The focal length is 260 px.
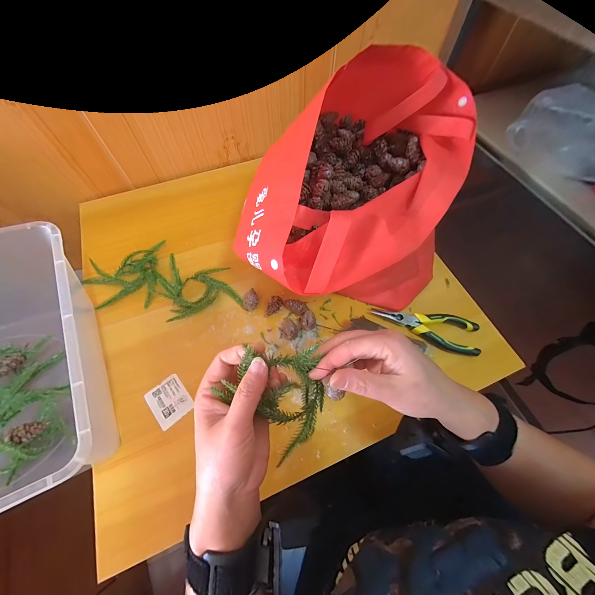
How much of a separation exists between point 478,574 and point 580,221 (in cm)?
55.9

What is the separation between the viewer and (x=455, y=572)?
17.1 cm

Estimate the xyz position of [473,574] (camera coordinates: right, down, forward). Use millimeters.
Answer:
(113, 178, 167)

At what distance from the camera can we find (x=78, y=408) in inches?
8.96

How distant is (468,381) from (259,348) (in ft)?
1.371

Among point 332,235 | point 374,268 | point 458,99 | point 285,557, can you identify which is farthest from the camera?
point 458,99

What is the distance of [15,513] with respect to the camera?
0.410 metres

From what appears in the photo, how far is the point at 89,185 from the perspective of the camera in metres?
0.518

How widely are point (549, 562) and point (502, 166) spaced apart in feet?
2.061

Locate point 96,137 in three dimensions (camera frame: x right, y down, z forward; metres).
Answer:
(-0.350, -0.279, 0.452)

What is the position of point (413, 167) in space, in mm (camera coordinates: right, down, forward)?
(185, -206, 412)

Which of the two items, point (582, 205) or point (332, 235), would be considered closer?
point (332, 235)

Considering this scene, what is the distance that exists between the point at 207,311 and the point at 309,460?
25.7 cm

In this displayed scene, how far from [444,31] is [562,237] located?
0.470 meters

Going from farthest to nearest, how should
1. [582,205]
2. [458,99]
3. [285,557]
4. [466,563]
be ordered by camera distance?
[582,205] > [458,99] > [285,557] > [466,563]

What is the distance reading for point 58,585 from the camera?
430 mm

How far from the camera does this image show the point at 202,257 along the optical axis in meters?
0.466

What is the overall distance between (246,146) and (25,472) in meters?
0.636

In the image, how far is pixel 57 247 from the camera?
0.308m

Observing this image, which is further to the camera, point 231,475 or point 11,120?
point 11,120

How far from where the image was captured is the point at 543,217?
495 millimetres

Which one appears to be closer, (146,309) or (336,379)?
(336,379)

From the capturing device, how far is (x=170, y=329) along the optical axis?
400mm
